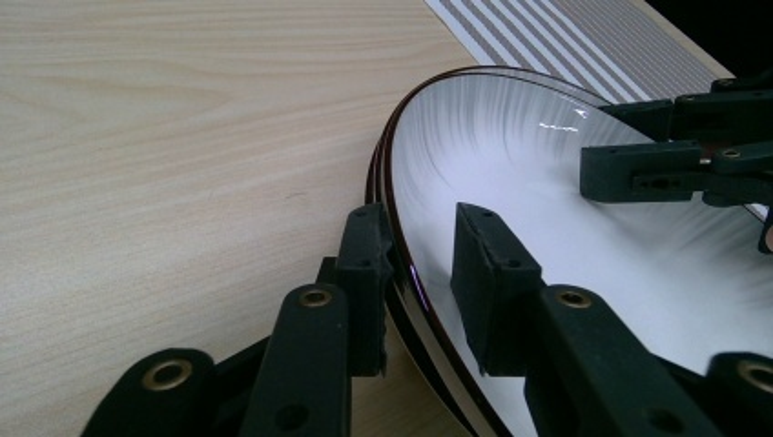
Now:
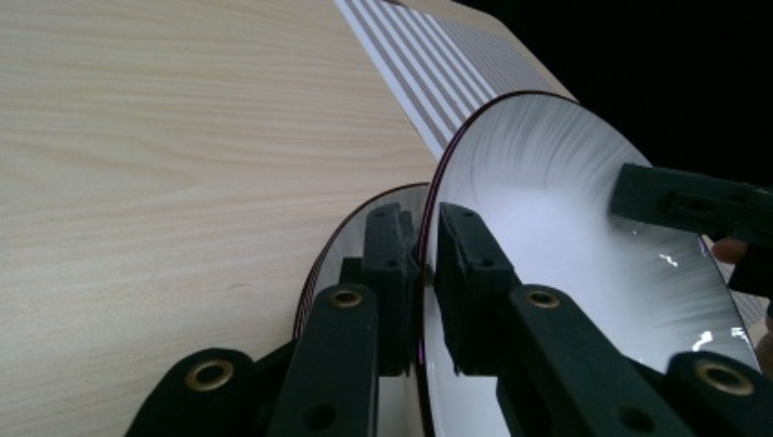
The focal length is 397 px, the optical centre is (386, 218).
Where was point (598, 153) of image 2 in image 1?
moved
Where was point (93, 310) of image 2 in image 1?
[163, 230]
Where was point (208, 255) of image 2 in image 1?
[260, 169]
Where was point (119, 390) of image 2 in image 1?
[206, 299]
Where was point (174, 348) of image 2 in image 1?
[247, 258]
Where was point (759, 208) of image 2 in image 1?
moved
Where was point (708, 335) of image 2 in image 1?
out of view
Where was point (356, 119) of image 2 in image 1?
[379, 18]
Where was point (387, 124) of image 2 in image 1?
[412, 20]
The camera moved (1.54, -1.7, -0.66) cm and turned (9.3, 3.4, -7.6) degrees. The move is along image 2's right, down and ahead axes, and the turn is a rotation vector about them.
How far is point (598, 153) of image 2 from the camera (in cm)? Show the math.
In image 1: it moved, so can't triangulate
Depth by eye ≈ 17.6 cm
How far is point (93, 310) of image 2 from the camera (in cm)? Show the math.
In image 1: (163, 230)
Lens distortion: small
Without the rotation = (163, 230) rotated by (-9.3, -3.4, 7.6) degrees = (124, 264)
Shift in y = 264 - 310 = -46 px
Pixels from centre = 264 - 218 = 46 px
Depth = (focal length · move down - pixels from centre · move ahead) / shift = (397 · (-1.7) - 46 · (-0.66)) / (-46) = (-674.9 - (-30.36)) / (-46) = -644.54 / (-46) = 14.0 cm
